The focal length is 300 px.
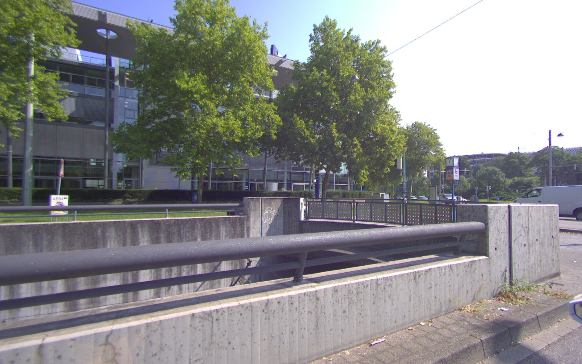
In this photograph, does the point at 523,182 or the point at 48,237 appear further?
the point at 523,182

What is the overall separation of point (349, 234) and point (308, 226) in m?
1.59

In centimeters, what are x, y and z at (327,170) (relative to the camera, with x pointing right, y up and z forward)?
(347, 131, 3025)

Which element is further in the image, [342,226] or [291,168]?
[291,168]

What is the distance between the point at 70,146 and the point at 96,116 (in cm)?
459

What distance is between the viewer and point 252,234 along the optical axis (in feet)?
34.4

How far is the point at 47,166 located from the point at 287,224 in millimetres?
43791

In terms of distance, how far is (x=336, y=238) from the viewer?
1036 cm

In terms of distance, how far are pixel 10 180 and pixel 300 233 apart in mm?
32981

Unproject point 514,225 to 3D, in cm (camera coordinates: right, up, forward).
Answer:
(914, -163, 1235)

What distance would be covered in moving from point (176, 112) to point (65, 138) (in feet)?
77.3

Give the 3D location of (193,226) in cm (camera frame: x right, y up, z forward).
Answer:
(-315, -129, 946)

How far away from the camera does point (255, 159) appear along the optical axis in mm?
48236

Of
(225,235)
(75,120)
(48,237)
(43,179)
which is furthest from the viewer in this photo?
(43,179)

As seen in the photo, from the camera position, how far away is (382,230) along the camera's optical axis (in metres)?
9.15

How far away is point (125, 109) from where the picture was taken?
41.8 metres

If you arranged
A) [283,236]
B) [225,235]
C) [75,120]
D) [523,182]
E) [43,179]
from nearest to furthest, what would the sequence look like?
[225,235] → [283,236] → [75,120] → [43,179] → [523,182]

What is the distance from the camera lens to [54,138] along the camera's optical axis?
116 ft

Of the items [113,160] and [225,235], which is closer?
[225,235]

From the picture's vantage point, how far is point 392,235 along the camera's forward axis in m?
8.91

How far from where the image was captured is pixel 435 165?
56720 millimetres

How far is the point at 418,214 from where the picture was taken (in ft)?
27.3

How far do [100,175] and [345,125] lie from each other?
31.3 metres
